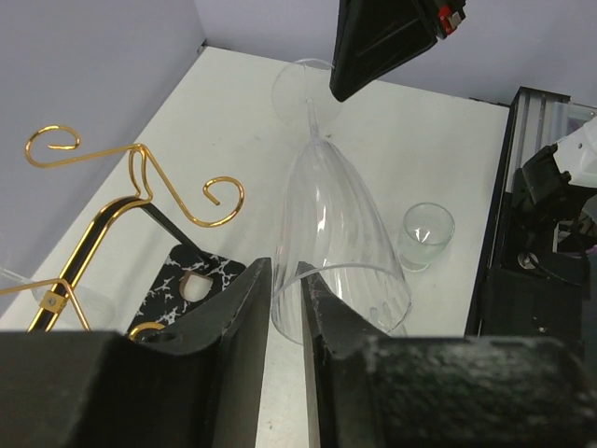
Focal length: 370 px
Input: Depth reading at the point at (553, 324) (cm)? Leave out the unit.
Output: 52.2
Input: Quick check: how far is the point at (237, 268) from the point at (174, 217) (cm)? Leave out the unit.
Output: 16.7
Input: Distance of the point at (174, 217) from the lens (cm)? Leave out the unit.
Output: 66.2
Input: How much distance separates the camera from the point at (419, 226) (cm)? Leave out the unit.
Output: 52.2
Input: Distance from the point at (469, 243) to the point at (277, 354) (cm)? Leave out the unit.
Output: 35.3
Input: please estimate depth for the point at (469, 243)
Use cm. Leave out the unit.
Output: 59.3
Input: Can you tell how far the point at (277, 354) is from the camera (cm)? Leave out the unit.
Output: 53.6
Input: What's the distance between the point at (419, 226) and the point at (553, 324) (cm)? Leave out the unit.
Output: 24.1
